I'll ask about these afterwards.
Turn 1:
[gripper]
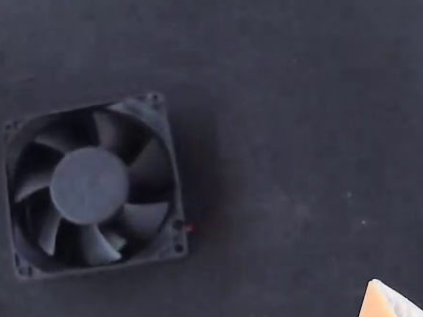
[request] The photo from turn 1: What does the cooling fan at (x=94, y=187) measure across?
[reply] Roughly 9.2 cm
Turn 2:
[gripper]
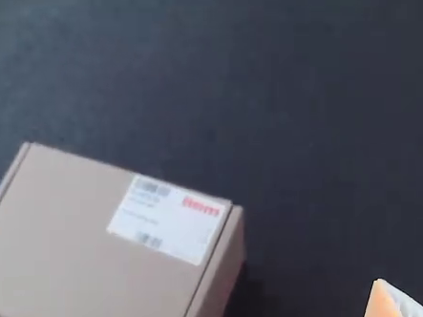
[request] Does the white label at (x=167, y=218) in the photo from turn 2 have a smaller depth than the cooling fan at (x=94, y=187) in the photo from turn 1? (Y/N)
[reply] N
